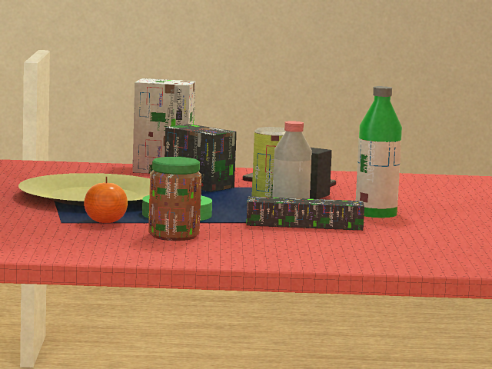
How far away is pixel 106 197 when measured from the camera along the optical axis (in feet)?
7.713

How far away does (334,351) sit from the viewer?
4.283m

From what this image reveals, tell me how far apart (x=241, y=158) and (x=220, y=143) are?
2.936m

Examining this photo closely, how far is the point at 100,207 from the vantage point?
2.351 m

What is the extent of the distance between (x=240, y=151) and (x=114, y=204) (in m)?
3.241

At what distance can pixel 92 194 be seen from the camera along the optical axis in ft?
7.737

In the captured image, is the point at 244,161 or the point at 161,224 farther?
the point at 244,161

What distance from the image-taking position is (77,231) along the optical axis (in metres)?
2.321

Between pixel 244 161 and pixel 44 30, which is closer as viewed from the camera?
pixel 44 30

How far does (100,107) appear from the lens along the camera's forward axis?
526.2 cm

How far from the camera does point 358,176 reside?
2518mm

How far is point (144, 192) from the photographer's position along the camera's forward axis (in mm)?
2597

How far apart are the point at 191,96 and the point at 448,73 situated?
3.352 meters

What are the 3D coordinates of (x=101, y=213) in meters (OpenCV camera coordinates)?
(-0.216, 0.043, 2.354)

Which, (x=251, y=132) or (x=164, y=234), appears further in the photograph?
(x=251, y=132)

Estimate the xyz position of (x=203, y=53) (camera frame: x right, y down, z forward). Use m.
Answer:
(-0.148, -0.454, 5.437)

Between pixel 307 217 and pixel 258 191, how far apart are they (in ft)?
0.603
